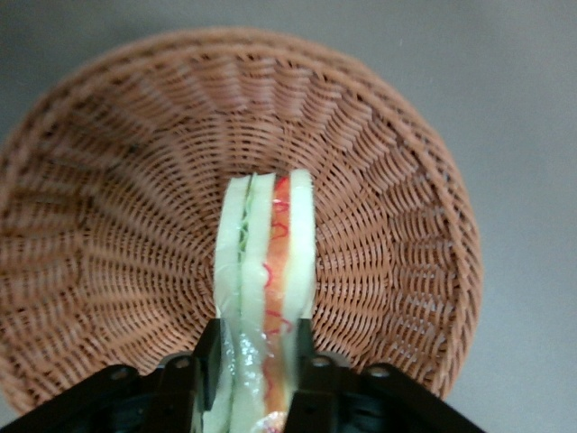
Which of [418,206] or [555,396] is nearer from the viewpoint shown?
[418,206]

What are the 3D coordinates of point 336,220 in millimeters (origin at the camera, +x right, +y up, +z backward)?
(30, 0, -235)

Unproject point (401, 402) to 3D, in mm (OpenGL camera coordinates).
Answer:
(31, -50, -96)

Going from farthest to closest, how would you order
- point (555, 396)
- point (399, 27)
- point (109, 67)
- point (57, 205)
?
point (555, 396)
point (399, 27)
point (57, 205)
point (109, 67)

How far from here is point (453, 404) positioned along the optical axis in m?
0.277

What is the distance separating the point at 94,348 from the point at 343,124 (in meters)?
0.226

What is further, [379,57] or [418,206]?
[379,57]

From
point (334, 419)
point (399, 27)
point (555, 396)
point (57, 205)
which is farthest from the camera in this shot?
point (555, 396)

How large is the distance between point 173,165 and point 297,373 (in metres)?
0.160

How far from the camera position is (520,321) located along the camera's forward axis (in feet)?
0.890

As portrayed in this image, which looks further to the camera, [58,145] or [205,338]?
[58,145]

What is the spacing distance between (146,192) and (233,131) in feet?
0.230

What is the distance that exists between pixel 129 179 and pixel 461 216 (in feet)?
0.681

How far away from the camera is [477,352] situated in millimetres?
273

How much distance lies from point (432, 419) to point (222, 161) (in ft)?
0.612

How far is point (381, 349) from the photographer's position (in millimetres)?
247

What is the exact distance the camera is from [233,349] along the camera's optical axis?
0.158m

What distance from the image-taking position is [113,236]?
23.4 cm

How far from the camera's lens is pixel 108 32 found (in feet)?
0.755

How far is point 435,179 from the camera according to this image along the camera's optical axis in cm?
19.4

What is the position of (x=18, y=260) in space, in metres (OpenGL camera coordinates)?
(-0.161, -0.023, -0.205)

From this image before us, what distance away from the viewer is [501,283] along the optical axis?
0.267 metres

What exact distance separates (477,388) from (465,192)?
6.94 inches
